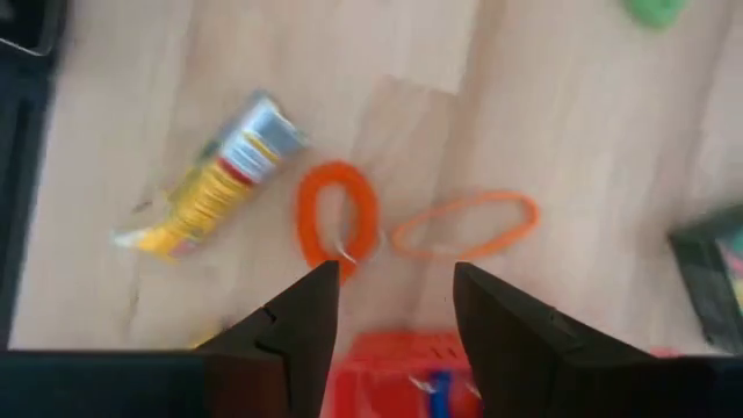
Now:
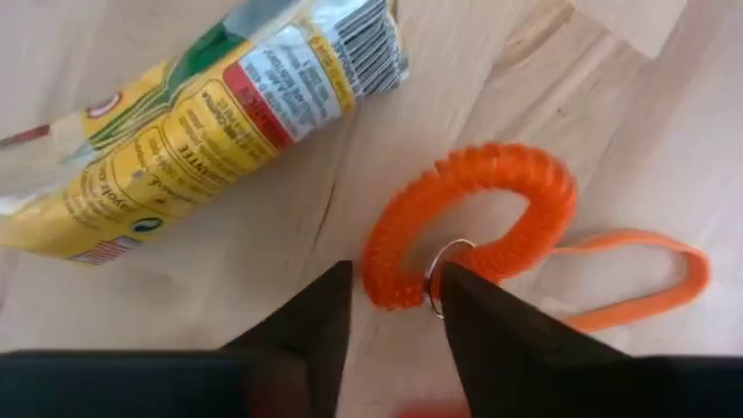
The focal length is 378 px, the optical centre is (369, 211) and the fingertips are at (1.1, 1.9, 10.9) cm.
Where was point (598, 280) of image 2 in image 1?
[466, 228]
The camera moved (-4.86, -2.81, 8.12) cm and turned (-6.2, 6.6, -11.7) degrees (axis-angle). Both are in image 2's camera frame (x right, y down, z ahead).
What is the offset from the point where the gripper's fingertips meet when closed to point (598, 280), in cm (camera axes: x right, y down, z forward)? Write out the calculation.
In image 1: (466, 228)
Lens distortion: small
With the camera's turn undone = (466, 228) rotated by (6.2, -6.6, 11.7) degrees = (420, 202)
Parallax in x = 420 - 598 = -178 px
Pixels from centre = 420 - 369 = 51 px
Depth = (focal length * move right - pixels from centre * move ahead) / parallax = (378 * (-4.86) - 51 * 8.12) / (-178) = (-1837.08 - 414.12) / (-178) = -2251.2 / (-178) = 12.6 cm
Right of the camera = (x - centre x) * depth / focal length = (598 - 369) * 12.6 / 378 = 7.6 cm
Down from the camera = (y - centre y) * depth / focal length = (280 - 211) * 12.6 / 378 = 2.3 cm
From the fingertips = (right, down, depth) - fingertips = (7.6, 2.3, 12.6) - (1.1, 1.9, 10.9) = (6.5, 0.4, 1.7) cm
Would the fingertips close on that exact spot? no
